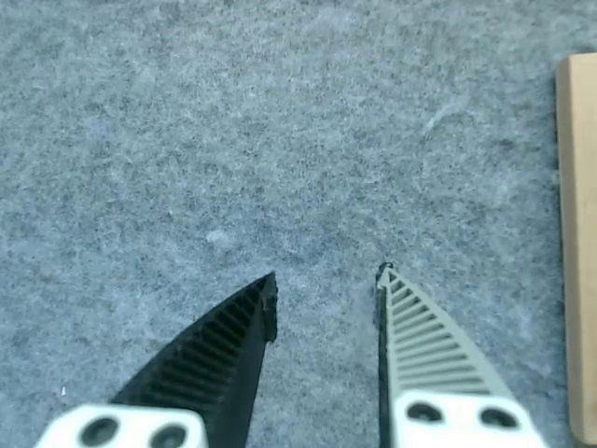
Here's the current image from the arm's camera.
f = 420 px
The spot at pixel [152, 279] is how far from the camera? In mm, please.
150
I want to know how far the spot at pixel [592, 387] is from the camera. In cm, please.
12.9
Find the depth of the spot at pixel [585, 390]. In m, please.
0.129
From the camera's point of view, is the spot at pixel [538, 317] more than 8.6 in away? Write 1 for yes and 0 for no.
0
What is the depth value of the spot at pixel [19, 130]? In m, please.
0.157
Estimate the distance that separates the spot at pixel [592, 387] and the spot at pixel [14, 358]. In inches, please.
7.8
